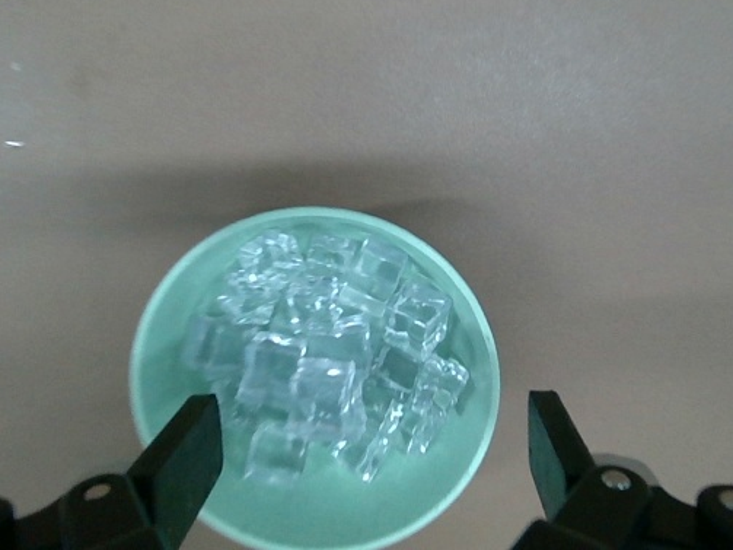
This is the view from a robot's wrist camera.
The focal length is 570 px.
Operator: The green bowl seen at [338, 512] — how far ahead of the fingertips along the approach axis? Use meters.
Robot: 0.057
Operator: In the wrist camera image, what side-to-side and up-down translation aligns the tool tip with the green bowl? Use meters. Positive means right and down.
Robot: -0.018, +0.074
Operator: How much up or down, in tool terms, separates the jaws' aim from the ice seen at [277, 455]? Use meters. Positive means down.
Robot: +0.055
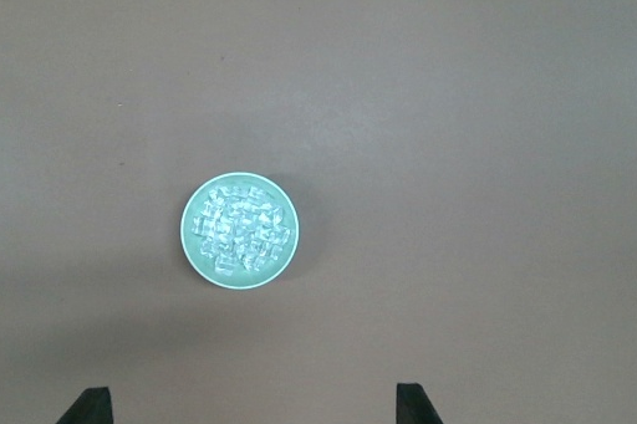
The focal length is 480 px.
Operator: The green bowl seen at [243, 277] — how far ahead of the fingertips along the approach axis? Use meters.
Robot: 0.408
